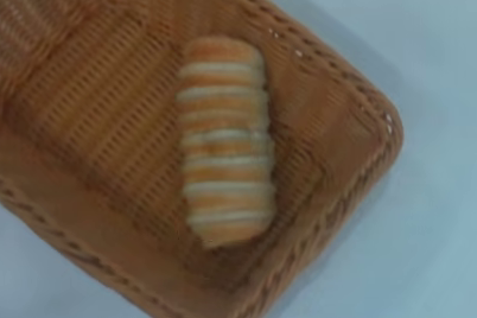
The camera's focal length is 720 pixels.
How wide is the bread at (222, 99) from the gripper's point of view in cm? ~6.0 centimetres.
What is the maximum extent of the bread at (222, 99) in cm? ~13.9 centimetres.
